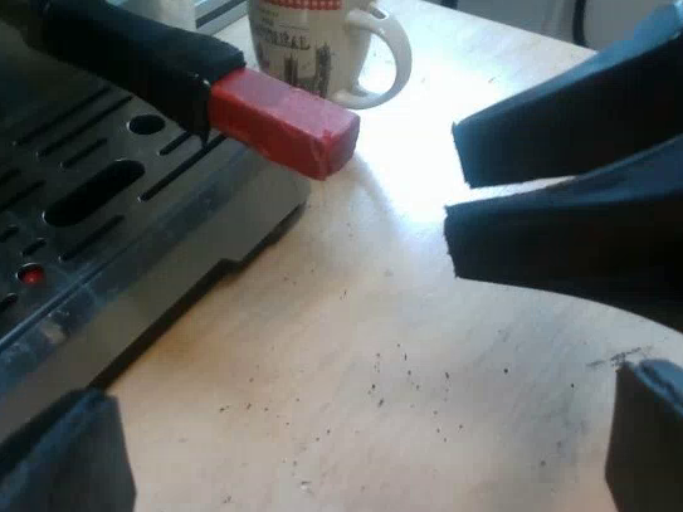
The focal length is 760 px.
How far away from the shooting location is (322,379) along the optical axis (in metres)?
0.348

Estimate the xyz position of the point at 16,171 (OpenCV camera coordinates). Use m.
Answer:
(-0.152, -0.040, 0.362)

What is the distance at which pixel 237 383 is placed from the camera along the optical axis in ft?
1.127

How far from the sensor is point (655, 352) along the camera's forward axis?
1.224ft

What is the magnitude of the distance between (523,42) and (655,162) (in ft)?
1.507

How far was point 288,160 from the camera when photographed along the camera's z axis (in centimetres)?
24.8

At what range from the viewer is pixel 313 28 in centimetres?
43.6

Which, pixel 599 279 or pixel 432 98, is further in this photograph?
pixel 432 98

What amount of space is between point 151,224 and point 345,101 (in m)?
0.186

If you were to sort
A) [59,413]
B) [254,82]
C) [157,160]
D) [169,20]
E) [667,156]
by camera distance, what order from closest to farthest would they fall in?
[59,413], [667,156], [254,82], [157,160], [169,20]

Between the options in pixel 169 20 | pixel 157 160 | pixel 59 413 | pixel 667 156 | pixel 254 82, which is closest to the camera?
pixel 59 413

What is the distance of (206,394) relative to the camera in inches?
13.29

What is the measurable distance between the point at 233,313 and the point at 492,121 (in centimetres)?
17.1

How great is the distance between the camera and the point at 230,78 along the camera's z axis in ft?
0.833

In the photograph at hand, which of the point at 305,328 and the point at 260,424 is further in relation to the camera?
the point at 305,328

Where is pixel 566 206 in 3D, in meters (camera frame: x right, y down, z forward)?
(0.057, -0.012, 0.195)

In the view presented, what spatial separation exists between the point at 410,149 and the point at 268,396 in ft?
0.709

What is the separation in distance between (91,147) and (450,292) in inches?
7.65

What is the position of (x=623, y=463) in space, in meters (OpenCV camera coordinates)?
(0.042, 0.031, 0.114)

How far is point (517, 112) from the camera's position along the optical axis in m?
0.255

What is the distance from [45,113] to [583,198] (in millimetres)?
298

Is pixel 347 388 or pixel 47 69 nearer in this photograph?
pixel 347 388

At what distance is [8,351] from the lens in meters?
0.288
